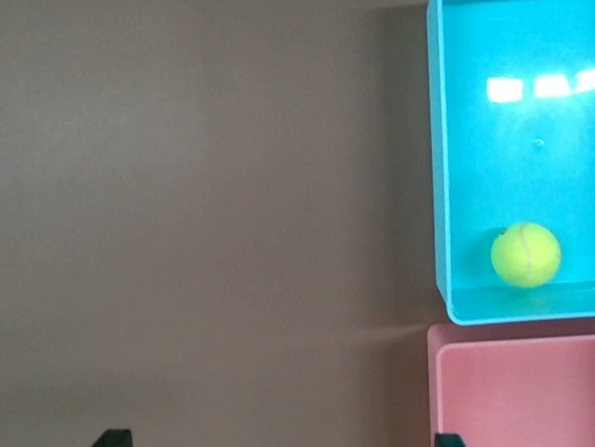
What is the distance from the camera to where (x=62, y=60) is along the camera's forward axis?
56.1 centimetres

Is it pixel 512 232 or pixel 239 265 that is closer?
pixel 512 232

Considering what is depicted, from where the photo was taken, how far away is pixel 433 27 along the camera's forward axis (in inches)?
18.77

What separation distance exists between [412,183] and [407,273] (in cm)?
9.7

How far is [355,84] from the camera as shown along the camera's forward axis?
1.774ft

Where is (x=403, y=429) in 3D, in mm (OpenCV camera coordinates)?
(121, 234, 563)

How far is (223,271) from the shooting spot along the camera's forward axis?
0.564 metres

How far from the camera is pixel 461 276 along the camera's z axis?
55.2 centimetres

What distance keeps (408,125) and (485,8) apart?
0.460 ft

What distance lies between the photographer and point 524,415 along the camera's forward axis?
0.550 meters

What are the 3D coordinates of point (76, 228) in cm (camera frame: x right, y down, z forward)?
(-24.2, 0.7, 57.2)

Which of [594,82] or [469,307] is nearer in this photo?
[469,307]

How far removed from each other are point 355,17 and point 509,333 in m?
0.352

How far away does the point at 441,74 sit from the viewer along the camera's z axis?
451mm

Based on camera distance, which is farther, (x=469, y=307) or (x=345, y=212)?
(x=345, y=212)

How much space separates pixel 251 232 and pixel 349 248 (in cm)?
10.7

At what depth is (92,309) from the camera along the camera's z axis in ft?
1.895
